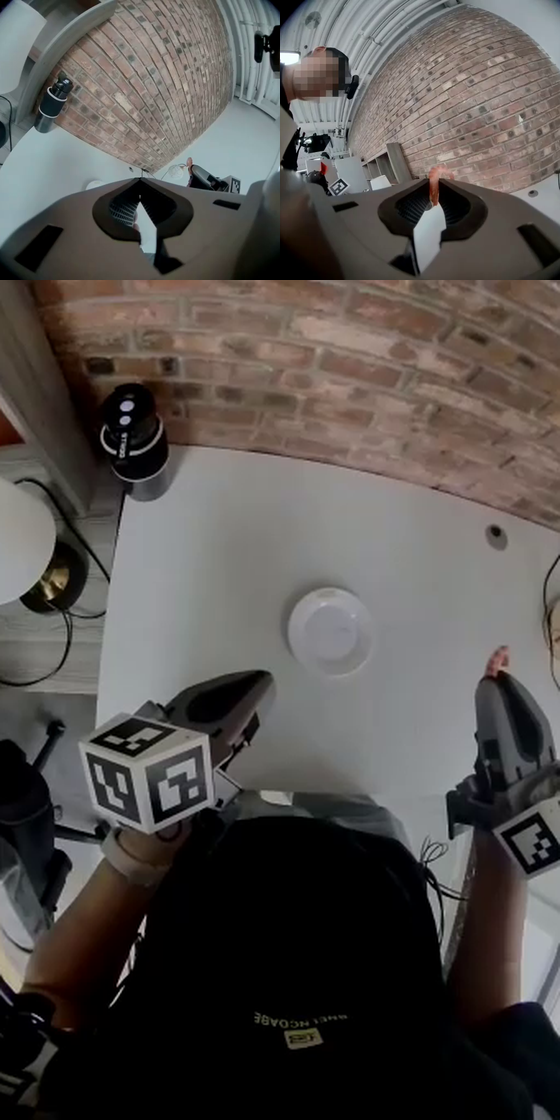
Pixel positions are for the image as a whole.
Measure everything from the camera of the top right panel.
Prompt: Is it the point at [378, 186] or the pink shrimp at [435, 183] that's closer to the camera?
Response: the pink shrimp at [435, 183]

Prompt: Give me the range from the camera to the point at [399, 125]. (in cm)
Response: 75.6 centimeters

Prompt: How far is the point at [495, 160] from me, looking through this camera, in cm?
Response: 32.7 centimeters

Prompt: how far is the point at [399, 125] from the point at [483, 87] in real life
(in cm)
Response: 69.8 centimeters

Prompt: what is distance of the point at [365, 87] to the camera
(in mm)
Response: 1364 millimeters

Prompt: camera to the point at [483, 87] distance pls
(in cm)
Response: 32.5 centimeters

